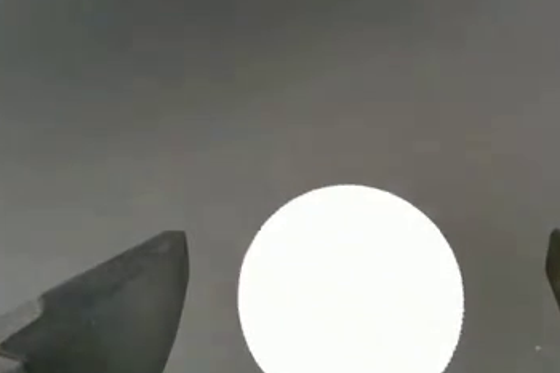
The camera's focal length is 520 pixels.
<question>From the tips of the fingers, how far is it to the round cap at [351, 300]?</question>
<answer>1.1 cm</answer>
